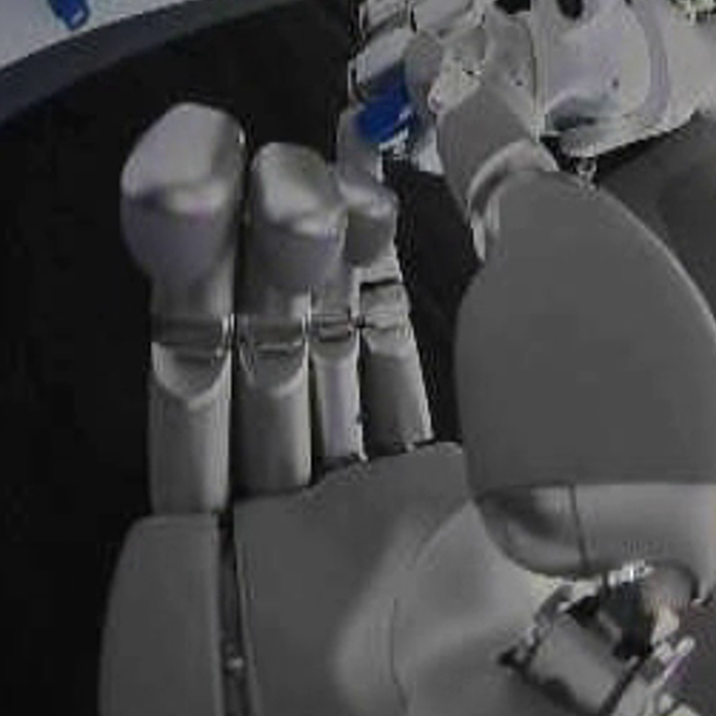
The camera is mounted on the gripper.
In this photo, of pixel column 708, row 255 and pixel column 697, row 161, the more distant one is pixel column 697, row 161.
Between pixel column 229, row 44 and pixel column 660, row 203, the nearer to the camera turns out to be pixel column 229, row 44.
Along the camera's viewing axis, pixel column 423, row 272 is 1.22 metres out.
The z-distance from the camera to pixel column 246, row 29 is 0.83 metres.
The camera is separated from pixel column 677, row 238 by 1.56 metres.
Taking depth into account, pixel column 423, row 272 and pixel column 660, row 203 are 1.71 metres apart.
